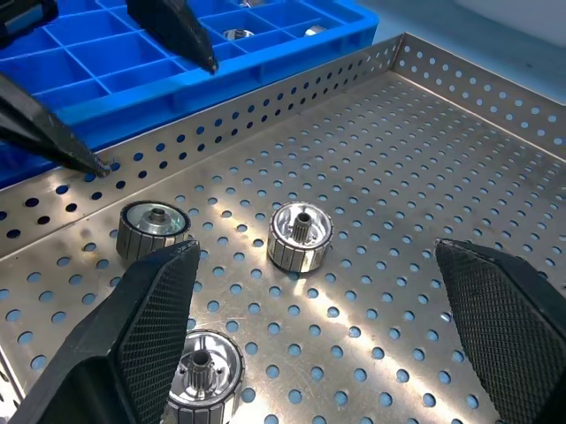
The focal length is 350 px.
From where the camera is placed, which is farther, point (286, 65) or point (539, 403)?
point (286, 65)

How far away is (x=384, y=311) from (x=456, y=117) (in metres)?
0.253

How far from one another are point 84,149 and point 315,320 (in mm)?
143

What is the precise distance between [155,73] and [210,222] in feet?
0.442

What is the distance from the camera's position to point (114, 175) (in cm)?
22.0

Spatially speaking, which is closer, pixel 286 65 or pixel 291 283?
pixel 291 283

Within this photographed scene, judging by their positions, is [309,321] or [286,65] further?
[286,65]

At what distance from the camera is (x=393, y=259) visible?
23.1 cm

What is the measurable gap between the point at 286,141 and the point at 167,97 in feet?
0.359

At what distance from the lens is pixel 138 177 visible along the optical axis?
23.6 centimetres

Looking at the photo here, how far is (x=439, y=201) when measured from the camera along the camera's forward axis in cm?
27.4

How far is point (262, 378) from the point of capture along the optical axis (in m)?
0.172

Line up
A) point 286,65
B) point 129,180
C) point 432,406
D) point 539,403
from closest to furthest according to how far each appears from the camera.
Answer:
point 539,403
point 432,406
point 129,180
point 286,65

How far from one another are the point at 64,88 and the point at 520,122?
39.9 cm

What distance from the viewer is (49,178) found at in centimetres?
19.0

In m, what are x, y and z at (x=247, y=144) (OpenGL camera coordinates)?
(-0.025, 0.055, -0.294)

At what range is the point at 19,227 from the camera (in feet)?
0.633

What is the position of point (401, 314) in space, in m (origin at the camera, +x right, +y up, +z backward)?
(0.073, -0.061, -0.205)

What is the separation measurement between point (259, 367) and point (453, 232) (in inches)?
6.71

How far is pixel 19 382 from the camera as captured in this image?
157mm

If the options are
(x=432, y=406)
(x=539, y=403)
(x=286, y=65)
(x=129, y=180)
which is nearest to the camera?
(x=539, y=403)

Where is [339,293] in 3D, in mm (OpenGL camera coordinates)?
(37, -50, -209)

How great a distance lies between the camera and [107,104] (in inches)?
7.94
